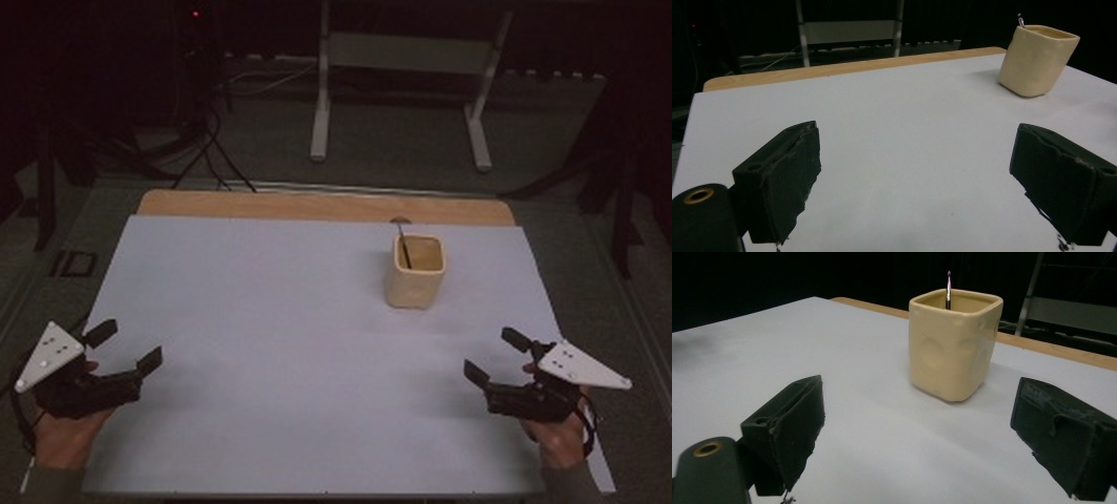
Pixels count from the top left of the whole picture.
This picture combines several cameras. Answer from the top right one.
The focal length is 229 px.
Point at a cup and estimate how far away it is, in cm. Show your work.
Location: (1037, 60)
Opposite edges: (1007, 50), (1062, 71)
Span in the image = sqrt((1062 - 1007)^2 + (71 - 50)^2) = 59 px
Real span ≈ 10.2 cm
Distance from the camera = focal length * real span / span in the image = 229 * 10.2 / 59 = 39.6 cm
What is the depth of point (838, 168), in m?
0.247
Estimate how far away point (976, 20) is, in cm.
142.9
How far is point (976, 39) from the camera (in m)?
1.449
